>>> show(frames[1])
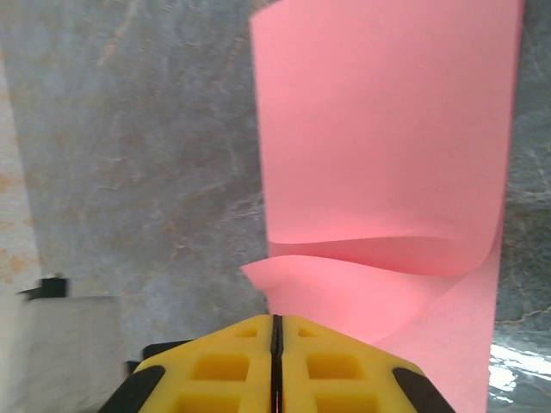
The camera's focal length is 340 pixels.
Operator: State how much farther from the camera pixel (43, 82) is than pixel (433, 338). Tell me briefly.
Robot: Looks like 10.5 inches.
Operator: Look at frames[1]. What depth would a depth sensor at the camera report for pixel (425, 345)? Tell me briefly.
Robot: Depth: 4.8 inches.
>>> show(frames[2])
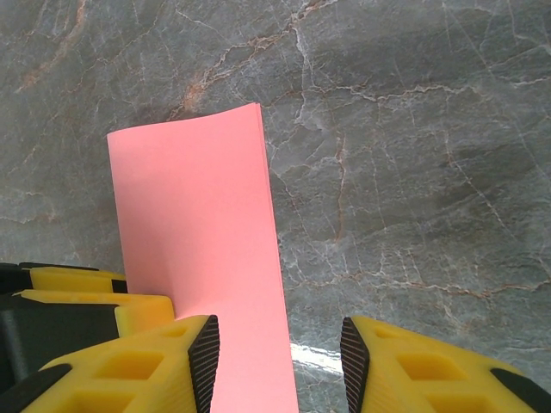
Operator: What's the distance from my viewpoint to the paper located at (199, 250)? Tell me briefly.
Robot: Roughly 6.6 inches from the viewpoint.
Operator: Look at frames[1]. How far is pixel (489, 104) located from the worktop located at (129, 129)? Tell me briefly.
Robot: Estimated: 9.3 inches.
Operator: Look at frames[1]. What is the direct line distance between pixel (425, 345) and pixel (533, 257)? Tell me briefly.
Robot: About 1.9 inches apart.
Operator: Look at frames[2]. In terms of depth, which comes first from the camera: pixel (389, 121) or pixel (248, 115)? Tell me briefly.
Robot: Pixel (389, 121), I think.
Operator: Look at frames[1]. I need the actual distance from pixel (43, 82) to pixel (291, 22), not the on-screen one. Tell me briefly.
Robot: approx 14.8 inches
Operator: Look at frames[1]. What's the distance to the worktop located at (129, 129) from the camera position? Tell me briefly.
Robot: That's 10.0 inches.
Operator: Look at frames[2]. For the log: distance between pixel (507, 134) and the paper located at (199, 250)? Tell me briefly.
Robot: It's about 5.4 inches.
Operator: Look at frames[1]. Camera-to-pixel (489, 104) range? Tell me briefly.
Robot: I'd estimate 3.8 inches.
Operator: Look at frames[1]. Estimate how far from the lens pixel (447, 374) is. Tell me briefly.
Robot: It's about 4.6 inches away.
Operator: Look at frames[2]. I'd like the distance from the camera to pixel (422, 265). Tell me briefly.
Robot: It's about 4.8 inches away.
